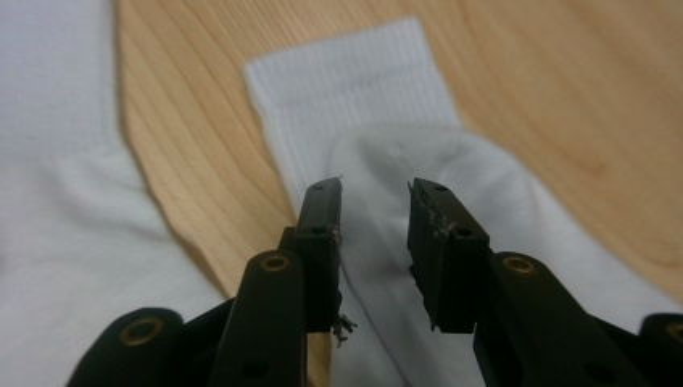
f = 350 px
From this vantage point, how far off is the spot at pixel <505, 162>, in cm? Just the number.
12.4
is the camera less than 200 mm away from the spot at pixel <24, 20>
yes
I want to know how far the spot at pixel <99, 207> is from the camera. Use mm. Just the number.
114
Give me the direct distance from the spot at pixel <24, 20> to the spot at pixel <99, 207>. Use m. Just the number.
0.077
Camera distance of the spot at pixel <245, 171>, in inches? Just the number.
4.9
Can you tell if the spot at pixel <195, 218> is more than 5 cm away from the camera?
yes
